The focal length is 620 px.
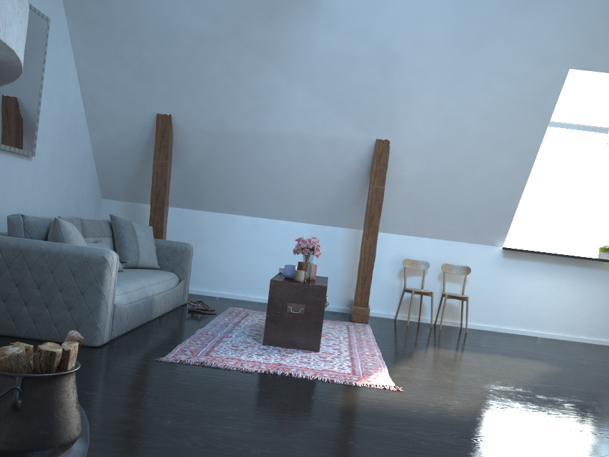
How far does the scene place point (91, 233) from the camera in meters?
5.22

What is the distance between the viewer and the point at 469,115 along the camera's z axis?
19.3ft

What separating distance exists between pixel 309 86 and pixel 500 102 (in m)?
1.79

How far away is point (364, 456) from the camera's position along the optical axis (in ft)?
8.20

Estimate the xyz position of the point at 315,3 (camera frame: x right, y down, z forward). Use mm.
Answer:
(100, -1939, 5379)

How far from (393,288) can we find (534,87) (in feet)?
8.53

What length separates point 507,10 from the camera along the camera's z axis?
523cm

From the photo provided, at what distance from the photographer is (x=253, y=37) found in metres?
5.64

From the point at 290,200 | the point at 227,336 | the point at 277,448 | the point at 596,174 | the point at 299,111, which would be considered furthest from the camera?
the point at 596,174

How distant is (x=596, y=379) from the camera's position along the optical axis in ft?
15.6

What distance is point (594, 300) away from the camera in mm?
6843

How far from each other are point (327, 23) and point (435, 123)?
1427 millimetres

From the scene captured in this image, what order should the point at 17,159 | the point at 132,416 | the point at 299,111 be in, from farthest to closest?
the point at 299,111 > the point at 17,159 > the point at 132,416

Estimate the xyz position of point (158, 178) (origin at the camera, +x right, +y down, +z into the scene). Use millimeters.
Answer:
(-1496, -510, 6373)

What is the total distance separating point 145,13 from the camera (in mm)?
5614

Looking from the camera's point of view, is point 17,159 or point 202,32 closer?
point 17,159

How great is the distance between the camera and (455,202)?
657 cm

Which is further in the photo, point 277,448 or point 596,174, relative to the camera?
point 596,174

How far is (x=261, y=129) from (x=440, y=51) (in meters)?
1.89

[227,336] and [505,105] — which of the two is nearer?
[227,336]

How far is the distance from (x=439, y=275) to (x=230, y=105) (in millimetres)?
2946

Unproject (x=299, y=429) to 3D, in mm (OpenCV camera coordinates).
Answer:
(-23, 900, 2747)

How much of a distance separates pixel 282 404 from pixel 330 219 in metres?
3.95
